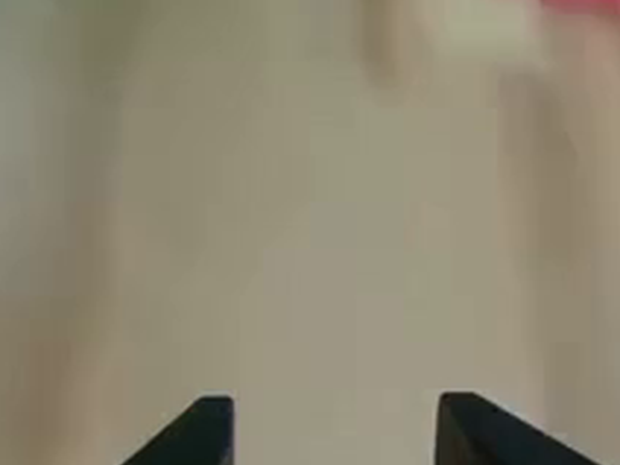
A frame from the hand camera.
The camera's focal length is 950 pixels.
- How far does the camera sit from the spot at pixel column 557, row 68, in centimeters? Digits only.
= 31.7
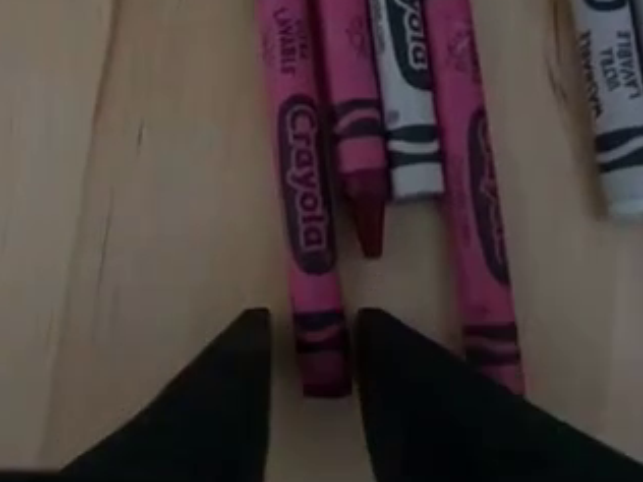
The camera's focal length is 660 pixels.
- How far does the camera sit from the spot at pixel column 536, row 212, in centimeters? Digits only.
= 10.8
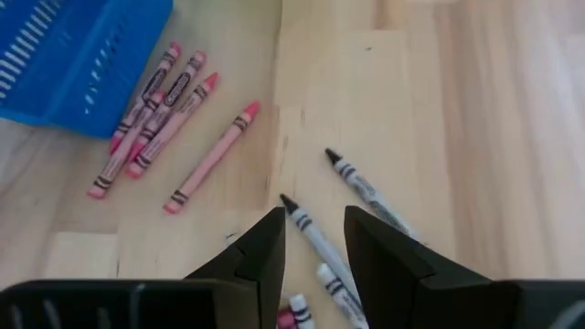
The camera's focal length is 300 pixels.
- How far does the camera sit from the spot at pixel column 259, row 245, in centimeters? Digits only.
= 7.5
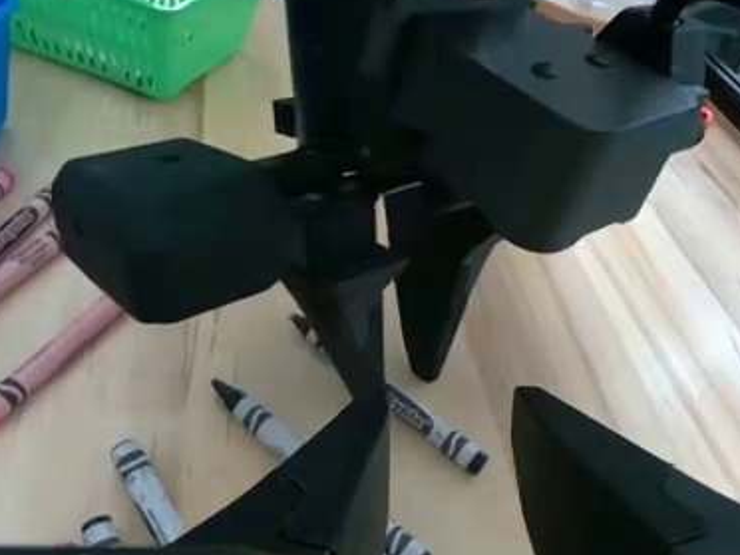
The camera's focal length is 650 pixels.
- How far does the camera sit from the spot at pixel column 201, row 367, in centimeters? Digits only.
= 23.1
